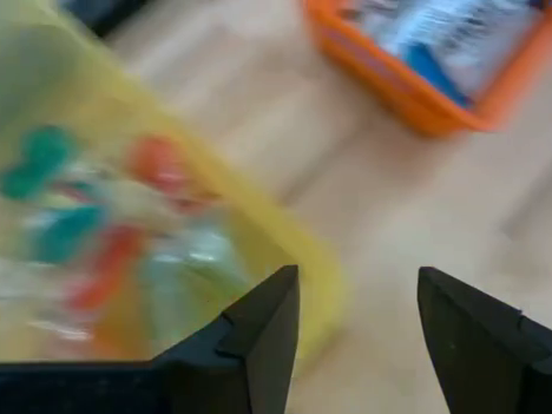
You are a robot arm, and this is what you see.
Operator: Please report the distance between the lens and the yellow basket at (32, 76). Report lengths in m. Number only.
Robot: 0.179
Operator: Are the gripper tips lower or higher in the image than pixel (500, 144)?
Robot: lower
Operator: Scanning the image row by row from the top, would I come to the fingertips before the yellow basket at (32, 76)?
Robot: no
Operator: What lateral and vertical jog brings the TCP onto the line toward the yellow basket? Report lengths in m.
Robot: left 0.149, then up 0.056
